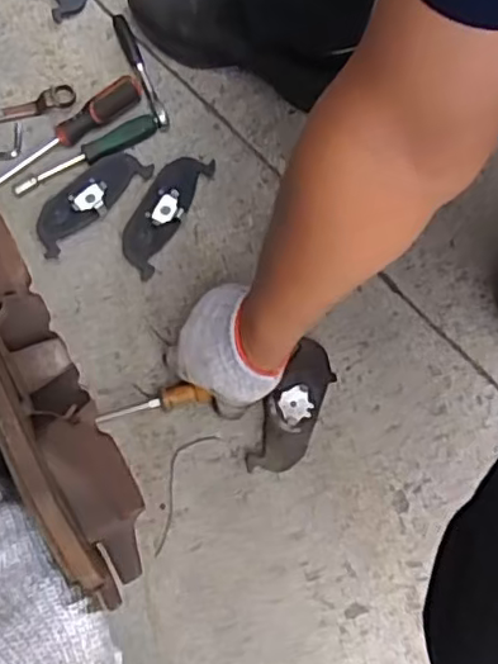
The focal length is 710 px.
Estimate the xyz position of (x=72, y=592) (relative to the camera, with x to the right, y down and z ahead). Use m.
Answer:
(-0.047, 0.067, 0.198)

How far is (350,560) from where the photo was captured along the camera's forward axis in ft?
2.38

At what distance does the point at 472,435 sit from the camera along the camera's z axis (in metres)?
0.75

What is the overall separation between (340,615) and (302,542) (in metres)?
0.07

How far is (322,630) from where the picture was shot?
2.361 ft

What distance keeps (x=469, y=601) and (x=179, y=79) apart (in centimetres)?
56.1

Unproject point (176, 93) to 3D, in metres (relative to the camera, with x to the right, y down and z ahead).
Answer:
(-0.079, -0.263, 0.749)

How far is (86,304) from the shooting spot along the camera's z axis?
713mm

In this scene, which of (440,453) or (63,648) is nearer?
(63,648)

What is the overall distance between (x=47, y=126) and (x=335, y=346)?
1.244 ft

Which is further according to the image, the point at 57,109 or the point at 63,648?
the point at 57,109

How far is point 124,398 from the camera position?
0.71 meters

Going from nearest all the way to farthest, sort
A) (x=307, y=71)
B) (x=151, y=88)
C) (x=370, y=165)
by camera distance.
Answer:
(x=370, y=165)
(x=307, y=71)
(x=151, y=88)

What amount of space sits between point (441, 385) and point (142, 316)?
0.30m

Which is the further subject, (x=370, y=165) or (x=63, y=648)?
(x=370, y=165)

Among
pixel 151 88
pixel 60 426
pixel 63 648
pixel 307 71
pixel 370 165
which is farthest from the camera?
pixel 151 88

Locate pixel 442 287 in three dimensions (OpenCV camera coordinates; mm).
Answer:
(197, -52, 767)

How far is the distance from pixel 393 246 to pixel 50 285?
1.269ft

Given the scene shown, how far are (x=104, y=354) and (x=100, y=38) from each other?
35.3 cm

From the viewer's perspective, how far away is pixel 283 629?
0.72 meters

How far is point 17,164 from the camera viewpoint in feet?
2.33

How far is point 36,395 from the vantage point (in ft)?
0.76

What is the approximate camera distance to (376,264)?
0.46m
